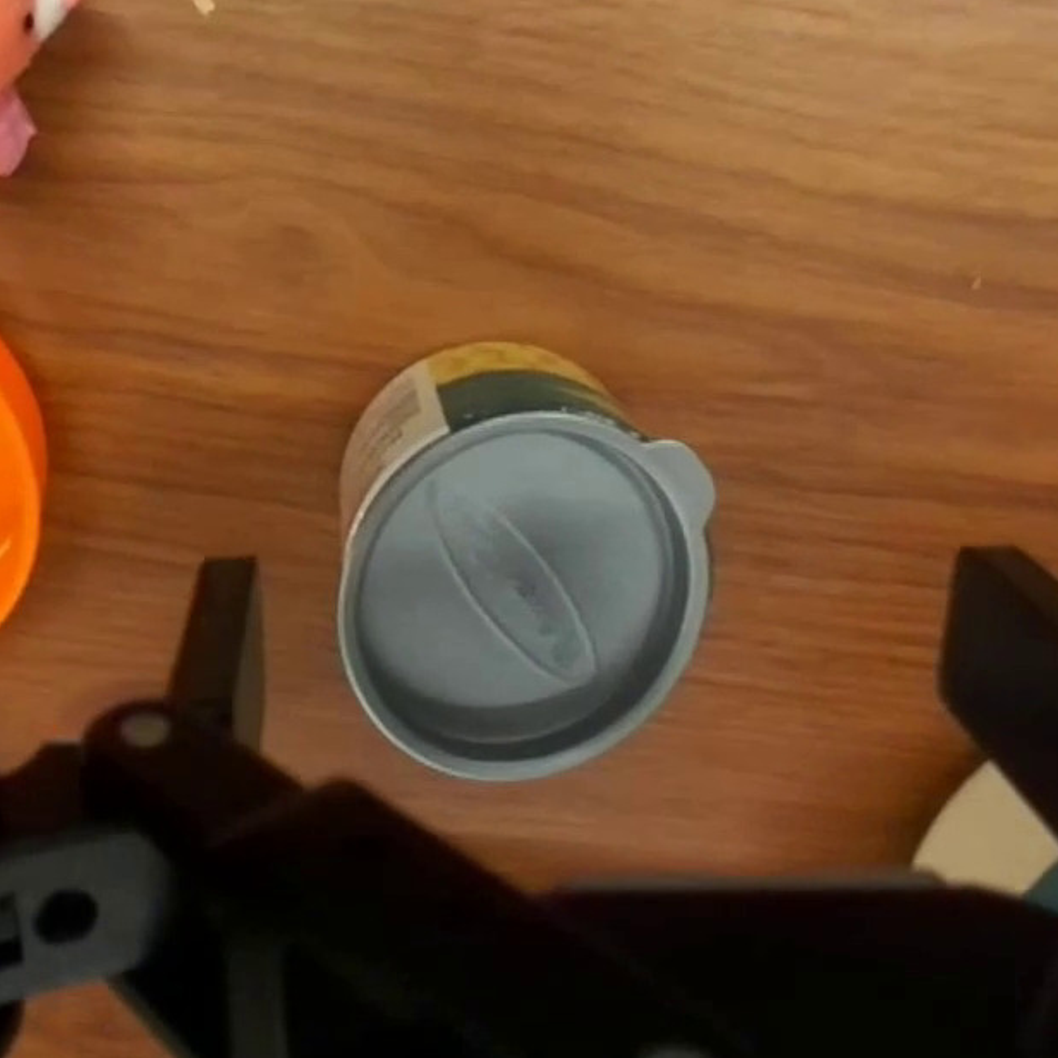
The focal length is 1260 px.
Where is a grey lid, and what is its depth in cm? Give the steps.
Position in the image: (524, 595)
Edge pixels: (343, 586), (706, 606)
Apparent size = √((706 − 343)² + (606 − 586)²) = 364 px
Physical size ≈ 6.5 cm
Distance from the camera = focal length × physical size ÷ apparent size = 1260 × 6.5 ÷ 364 = 22.5 cm
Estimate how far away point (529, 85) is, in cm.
25.7
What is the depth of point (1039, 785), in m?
0.140
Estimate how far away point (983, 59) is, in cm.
25.8
